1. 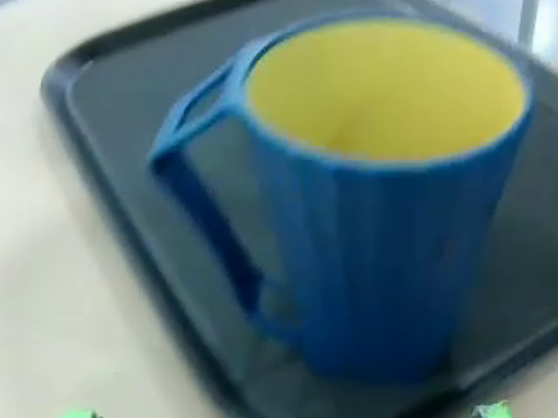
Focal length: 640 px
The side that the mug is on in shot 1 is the right.
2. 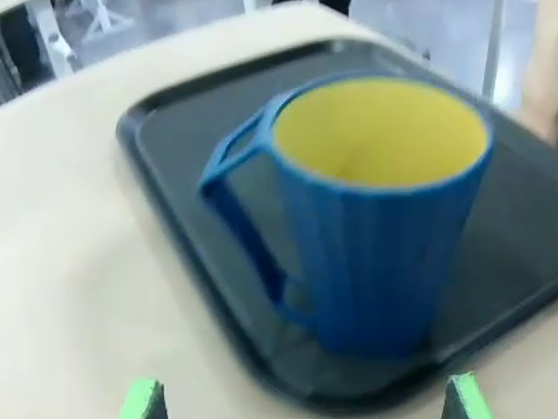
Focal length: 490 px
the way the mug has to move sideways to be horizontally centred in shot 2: left.
